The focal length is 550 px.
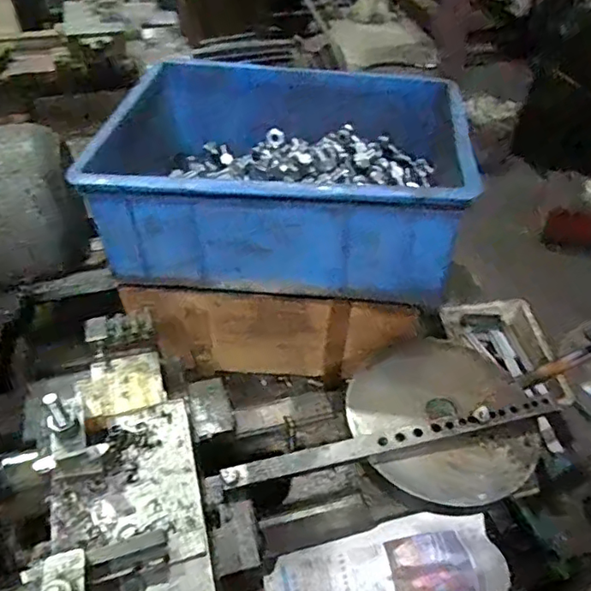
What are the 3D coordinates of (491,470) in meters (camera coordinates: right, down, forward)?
(0.183, 0.164, 0.517)

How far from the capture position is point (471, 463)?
519 millimetres

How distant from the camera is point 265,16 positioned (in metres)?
1.229

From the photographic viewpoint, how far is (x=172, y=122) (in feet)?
2.620

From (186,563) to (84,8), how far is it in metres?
1.123

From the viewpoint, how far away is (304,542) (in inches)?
19.73

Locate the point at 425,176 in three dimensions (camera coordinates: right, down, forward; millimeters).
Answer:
(168, -154, 714)

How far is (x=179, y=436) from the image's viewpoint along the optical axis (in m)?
0.473

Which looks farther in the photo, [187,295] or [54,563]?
[187,295]

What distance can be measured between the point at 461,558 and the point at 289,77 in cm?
60.9

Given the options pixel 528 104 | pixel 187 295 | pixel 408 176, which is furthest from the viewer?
pixel 528 104

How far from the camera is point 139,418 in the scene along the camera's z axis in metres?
0.483

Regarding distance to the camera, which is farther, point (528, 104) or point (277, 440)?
point (528, 104)

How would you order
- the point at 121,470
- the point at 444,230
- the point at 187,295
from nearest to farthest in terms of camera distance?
the point at 121,470 < the point at 444,230 < the point at 187,295

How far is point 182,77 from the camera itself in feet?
2.493

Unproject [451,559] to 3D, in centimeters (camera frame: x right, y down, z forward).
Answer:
(15.9, 26.9, 56.2)

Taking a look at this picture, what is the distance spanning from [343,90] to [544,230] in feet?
5.993

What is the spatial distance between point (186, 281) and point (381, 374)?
0.802 feet

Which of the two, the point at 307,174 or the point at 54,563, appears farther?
the point at 307,174

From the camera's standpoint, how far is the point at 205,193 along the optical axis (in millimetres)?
536

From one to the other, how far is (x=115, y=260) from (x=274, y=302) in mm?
187

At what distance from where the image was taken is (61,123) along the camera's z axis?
4.466 ft

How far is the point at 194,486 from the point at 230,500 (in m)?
0.060
